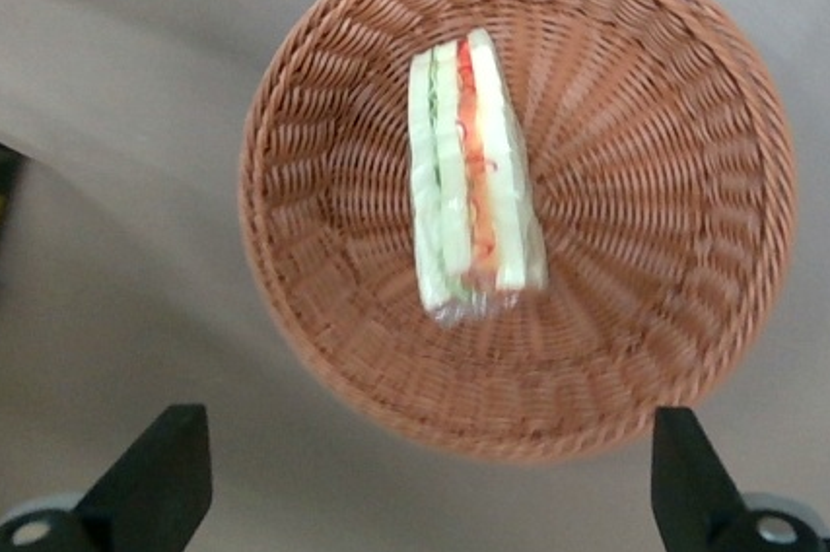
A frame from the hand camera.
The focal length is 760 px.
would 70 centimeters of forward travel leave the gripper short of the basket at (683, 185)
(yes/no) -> no
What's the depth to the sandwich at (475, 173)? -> 35.1 centimeters
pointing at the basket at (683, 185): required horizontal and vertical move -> right 12.1 centimeters / up 0.2 centimeters
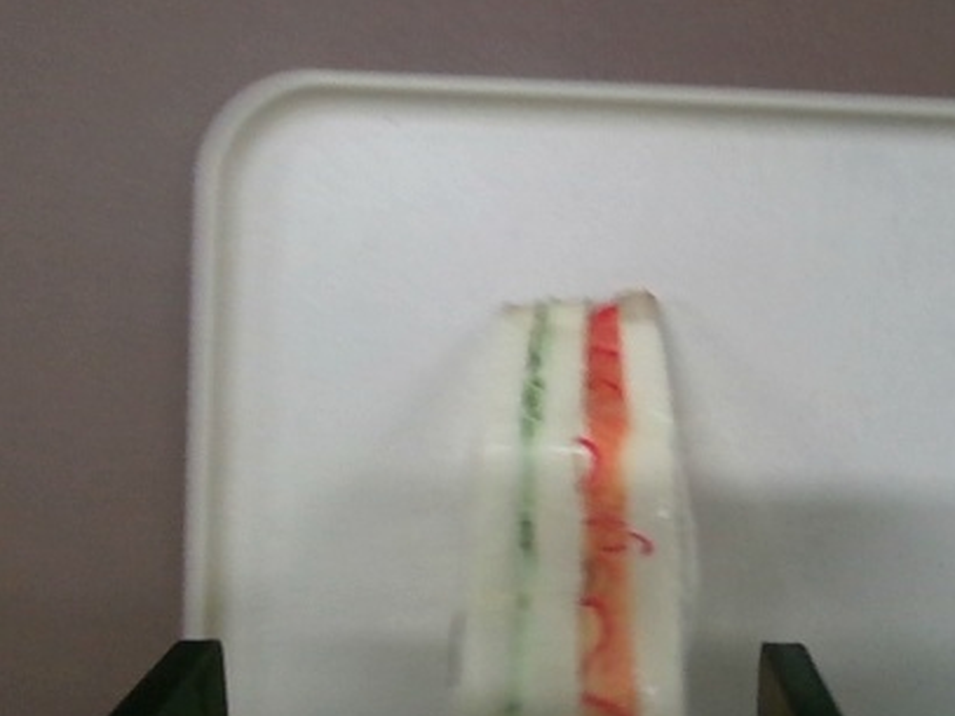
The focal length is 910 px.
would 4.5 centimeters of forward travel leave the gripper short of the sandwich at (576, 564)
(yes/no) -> no
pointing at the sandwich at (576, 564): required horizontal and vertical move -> right 1.4 centimeters / up 0.4 centimeters
